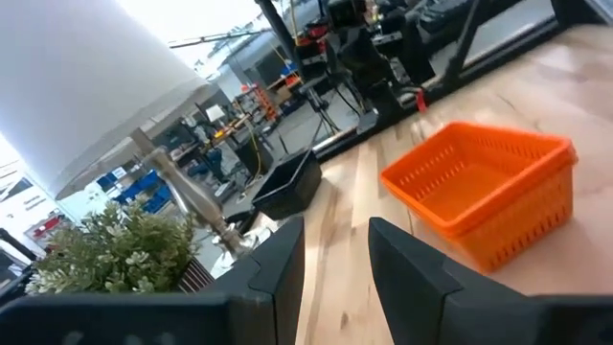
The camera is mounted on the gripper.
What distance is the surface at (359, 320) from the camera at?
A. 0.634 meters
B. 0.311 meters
B
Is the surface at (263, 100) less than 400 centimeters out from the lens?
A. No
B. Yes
A
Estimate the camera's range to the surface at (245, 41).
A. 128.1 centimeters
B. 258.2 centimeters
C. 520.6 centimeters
C
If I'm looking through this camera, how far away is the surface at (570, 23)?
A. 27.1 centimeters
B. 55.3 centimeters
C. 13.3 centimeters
B
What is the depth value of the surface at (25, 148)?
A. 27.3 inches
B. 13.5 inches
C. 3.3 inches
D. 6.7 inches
B
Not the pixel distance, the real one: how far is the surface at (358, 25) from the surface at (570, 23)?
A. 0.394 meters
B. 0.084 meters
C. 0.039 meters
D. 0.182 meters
A
